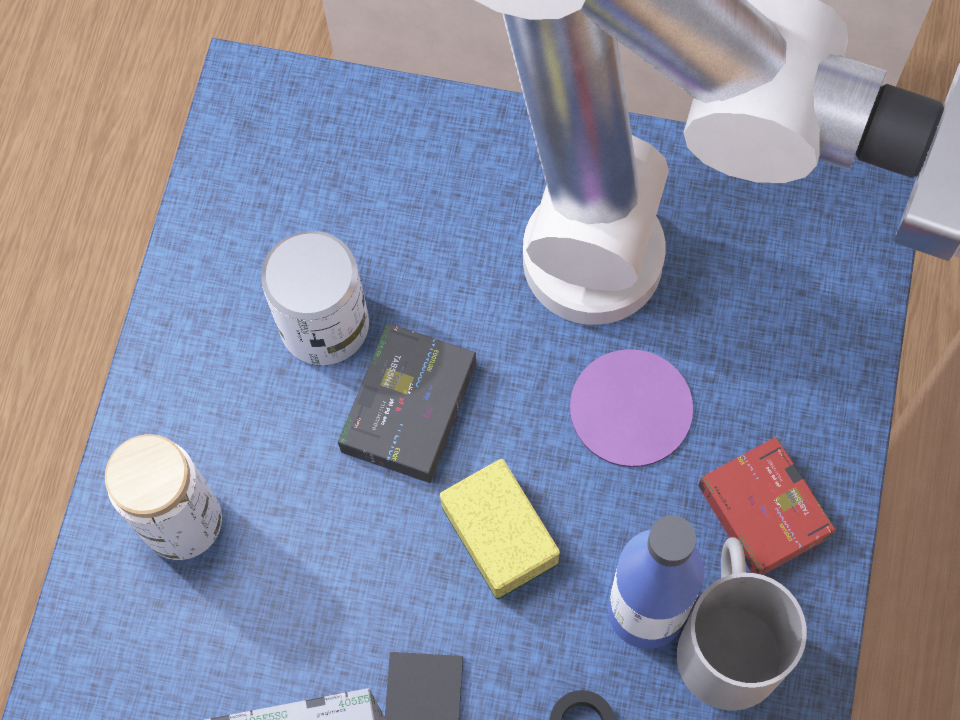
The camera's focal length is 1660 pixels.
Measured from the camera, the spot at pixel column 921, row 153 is 1.06 m away.
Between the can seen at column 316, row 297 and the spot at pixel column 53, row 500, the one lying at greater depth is the spot at pixel column 53, row 500.
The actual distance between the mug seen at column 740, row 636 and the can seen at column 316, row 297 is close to 0.41 m.
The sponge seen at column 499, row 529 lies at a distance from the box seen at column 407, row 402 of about 0.13 m.
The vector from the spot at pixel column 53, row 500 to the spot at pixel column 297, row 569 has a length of 0.87 m.
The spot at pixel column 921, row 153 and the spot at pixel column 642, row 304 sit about 0.35 m from each other.
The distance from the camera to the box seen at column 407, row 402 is 1.31 m.
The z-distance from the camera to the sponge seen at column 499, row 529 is 1.26 m.
